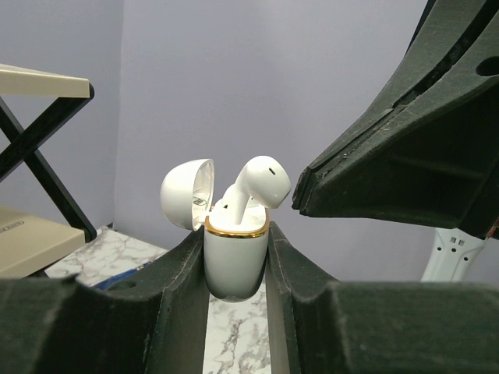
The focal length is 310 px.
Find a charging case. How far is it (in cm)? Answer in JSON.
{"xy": [235, 252], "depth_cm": 10.6}
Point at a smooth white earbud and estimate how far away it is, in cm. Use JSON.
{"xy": [262, 179], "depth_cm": 10.1}
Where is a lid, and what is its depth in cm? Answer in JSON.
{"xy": [185, 194], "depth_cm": 9.7}
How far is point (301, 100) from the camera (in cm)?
69.2
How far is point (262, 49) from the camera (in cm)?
69.3
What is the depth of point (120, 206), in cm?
93.5
